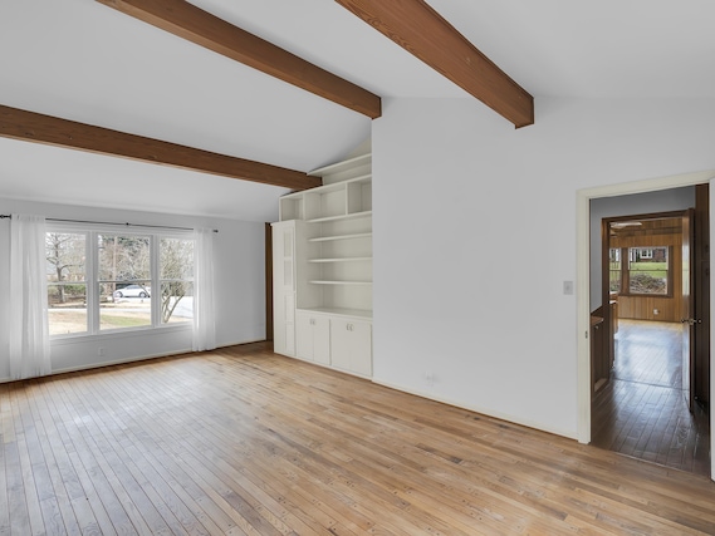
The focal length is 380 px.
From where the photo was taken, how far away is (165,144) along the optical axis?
4.38m

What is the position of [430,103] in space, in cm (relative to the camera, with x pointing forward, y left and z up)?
(405, -78, 177)

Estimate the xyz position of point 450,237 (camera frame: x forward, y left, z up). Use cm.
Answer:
(387, -95, 31)

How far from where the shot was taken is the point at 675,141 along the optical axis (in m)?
2.61

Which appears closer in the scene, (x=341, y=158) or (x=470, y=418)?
(x=470, y=418)

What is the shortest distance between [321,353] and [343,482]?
9.79ft

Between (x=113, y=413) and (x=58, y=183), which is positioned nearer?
(x=113, y=413)

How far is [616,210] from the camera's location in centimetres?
487

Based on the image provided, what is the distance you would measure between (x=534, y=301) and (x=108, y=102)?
4.36 meters

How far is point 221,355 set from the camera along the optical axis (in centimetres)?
615

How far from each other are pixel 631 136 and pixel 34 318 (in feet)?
22.2

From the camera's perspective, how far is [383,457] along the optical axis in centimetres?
281

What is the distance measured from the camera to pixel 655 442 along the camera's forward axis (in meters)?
2.97

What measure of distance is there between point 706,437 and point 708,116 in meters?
2.46

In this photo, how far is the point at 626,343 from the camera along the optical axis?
22.2ft

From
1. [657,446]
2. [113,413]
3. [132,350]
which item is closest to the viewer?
[657,446]

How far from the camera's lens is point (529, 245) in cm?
332

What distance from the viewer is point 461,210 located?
3783 mm

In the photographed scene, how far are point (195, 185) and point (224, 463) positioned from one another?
160 inches

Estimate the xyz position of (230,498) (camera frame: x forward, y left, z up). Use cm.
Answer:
(230, 78, -142)

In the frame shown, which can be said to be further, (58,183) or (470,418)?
(58,183)

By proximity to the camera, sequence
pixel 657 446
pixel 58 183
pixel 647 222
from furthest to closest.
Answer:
1. pixel 647 222
2. pixel 58 183
3. pixel 657 446

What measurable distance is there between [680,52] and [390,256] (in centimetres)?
295
